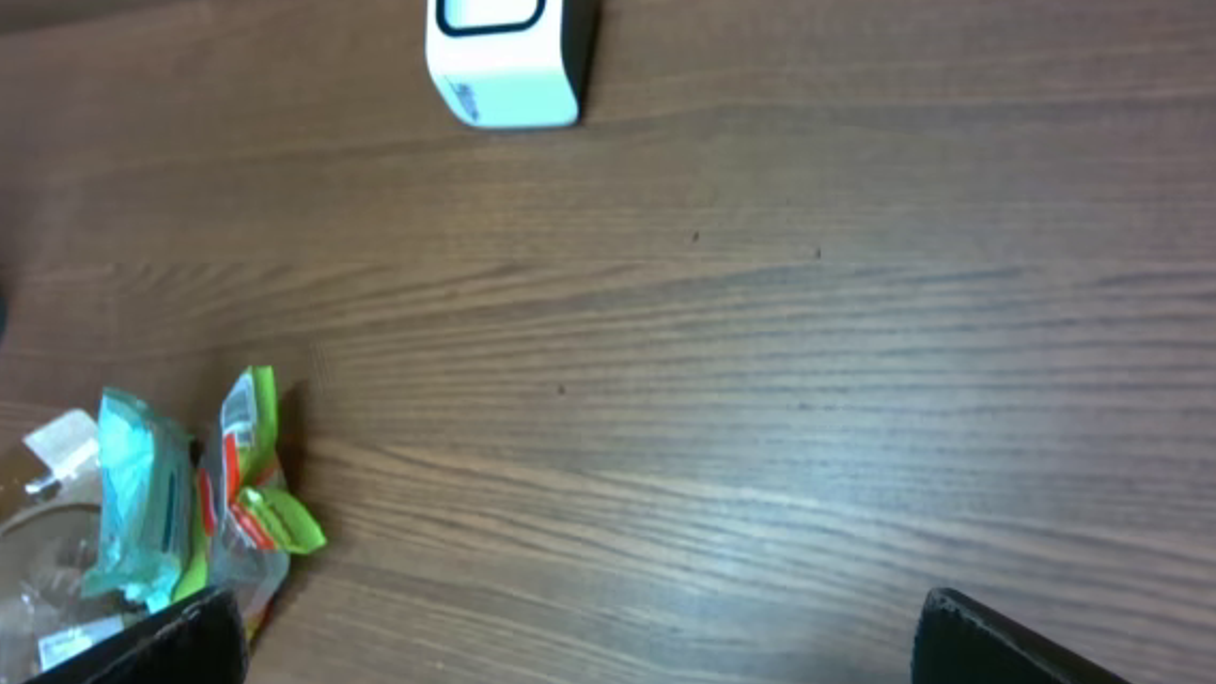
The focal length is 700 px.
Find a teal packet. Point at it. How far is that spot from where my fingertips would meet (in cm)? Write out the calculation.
Where the fingertips would meet: pixel (573, 625), depth ≈ 9.5 cm
Teal packet: pixel (142, 439), depth ≈ 41.3 cm
Ahead = object depth - fingertip depth = 41.3 - 9.5 = 31.8 cm
Right of the fingertips ≈ -26.0 cm
Down from the fingertips ≈ 0.6 cm
Straight-line distance = √(ahead² + right² + down²) = √(31.8² + (-26.0)² + 0.6²) = 41.1 cm
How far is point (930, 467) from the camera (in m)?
0.326
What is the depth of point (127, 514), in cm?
39.7
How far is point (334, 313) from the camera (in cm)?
47.3
